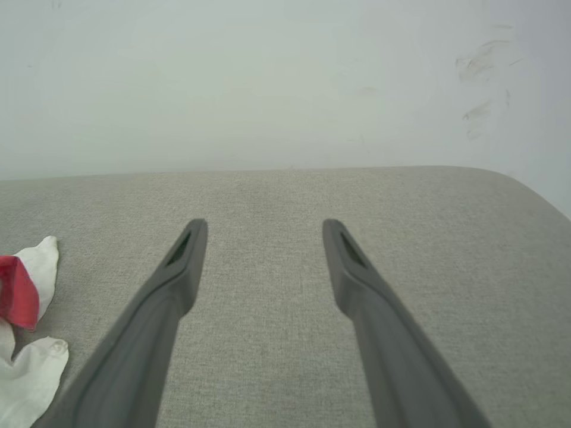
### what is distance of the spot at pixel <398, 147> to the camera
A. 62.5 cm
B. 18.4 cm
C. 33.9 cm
A. 62.5 cm

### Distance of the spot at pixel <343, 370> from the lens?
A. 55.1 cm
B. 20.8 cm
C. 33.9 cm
B. 20.8 cm

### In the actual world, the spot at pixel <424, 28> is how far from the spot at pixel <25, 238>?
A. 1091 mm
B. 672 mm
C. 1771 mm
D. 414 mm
B. 672 mm

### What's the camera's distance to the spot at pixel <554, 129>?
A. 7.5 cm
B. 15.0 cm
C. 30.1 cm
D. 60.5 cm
D. 60.5 cm

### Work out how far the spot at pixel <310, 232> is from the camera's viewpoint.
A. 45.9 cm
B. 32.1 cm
B. 32.1 cm

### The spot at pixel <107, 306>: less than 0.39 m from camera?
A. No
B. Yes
B. Yes

